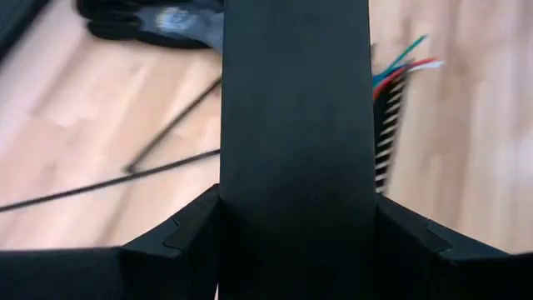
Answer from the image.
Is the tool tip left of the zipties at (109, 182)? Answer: no
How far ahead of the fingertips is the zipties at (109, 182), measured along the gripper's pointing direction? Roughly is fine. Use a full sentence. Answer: The approach depth from the fingertips to the zipties at (109, 182) is about 0.14 m.
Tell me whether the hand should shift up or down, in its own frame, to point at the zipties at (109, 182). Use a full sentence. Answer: To aim directly at the zipties at (109, 182), the end effector must shift, in its own frame, down.
